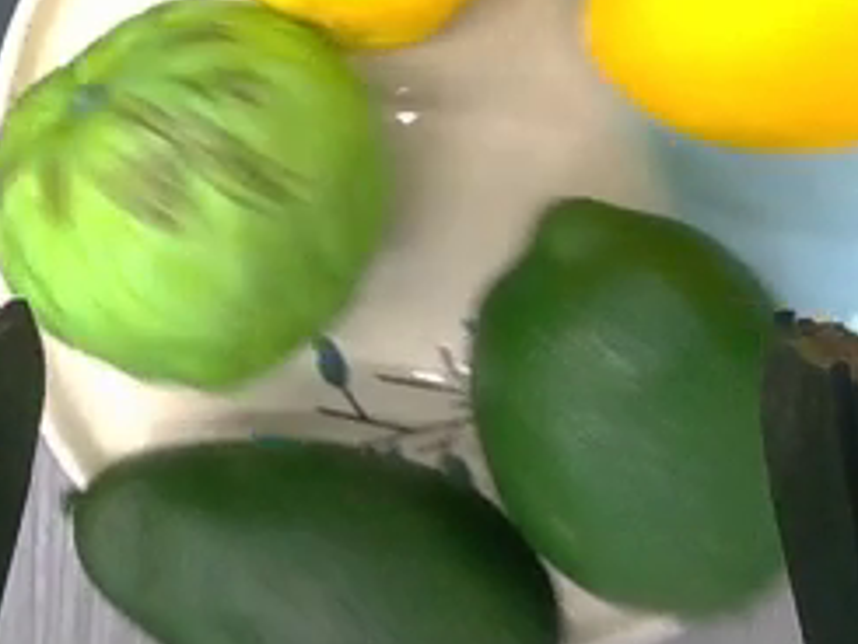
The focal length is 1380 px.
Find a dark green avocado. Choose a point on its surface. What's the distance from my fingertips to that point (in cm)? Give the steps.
Where the fingertips would meet: at (403, 360), depth ~ 14.9 cm
Dark green avocado: at (320, 589), depth ~ 25.6 cm
Ahead = object depth - fingertip depth = 25.6 - 14.9 = 10.7 cm
Right of the fingertips ~ -1.8 cm
Down from the fingertips ~ 5.6 cm
Straight-line distance = sqrt(ahead**2 + right**2 + down**2) = sqrt(10.7**2 + (-1.8)**2 + 5.6**2) = 12.2 cm
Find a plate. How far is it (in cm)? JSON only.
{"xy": [845, 232], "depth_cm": 30.3}
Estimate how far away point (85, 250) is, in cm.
23.1
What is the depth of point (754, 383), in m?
0.251
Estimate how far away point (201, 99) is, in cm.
23.0
